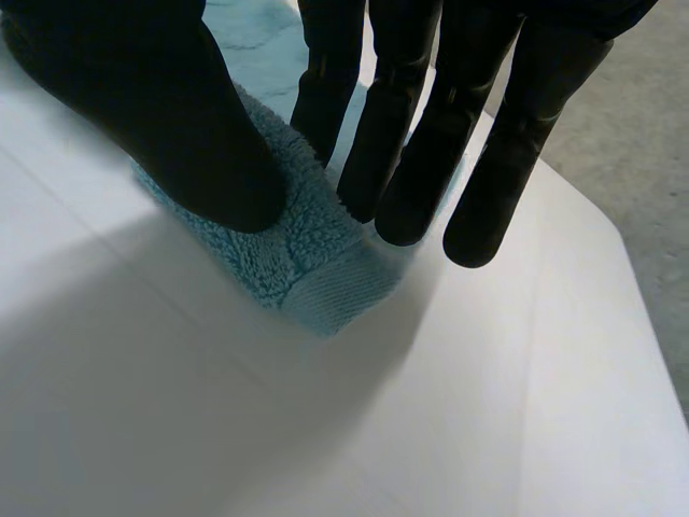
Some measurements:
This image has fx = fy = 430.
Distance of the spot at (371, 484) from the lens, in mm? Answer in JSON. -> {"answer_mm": 113}
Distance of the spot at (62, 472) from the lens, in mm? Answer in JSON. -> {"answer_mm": 79}
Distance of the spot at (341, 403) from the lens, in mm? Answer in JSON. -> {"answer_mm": 124}
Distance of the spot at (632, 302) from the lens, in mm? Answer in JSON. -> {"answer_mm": 366}
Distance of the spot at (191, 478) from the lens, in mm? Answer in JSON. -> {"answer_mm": 90}
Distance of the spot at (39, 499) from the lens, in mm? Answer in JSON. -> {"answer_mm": 75}
